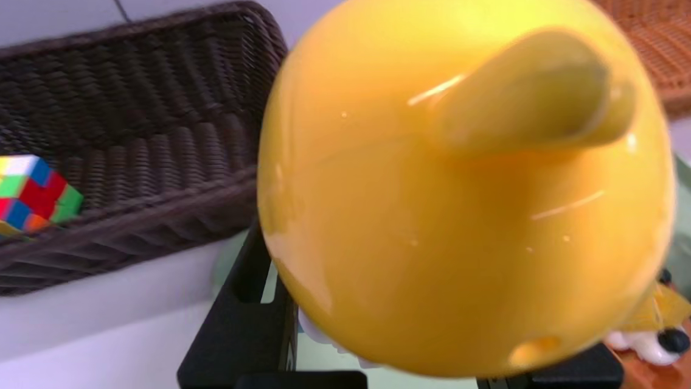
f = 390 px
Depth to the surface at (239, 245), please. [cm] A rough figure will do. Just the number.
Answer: 30
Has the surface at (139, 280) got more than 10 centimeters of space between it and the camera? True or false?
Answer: True
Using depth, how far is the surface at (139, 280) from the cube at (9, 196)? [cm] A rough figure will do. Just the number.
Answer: 10
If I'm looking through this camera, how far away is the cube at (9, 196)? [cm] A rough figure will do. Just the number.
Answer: 26
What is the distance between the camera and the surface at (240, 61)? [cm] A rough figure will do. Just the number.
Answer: 35
